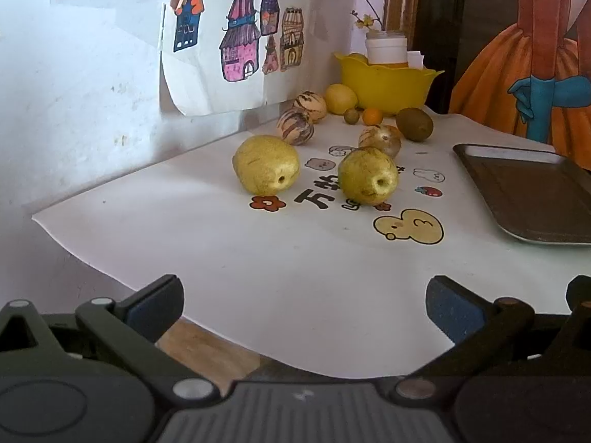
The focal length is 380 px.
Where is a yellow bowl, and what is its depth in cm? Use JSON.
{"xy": [388, 88], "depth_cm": 66.1}
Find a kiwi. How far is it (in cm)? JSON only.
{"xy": [416, 125], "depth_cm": 55.1}
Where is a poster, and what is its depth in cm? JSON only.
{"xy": [234, 44], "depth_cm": 44.0}
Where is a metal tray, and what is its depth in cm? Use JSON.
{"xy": [542, 197], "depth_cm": 39.7}
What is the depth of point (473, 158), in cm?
51.8
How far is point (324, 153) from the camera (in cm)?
47.4
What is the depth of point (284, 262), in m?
0.252
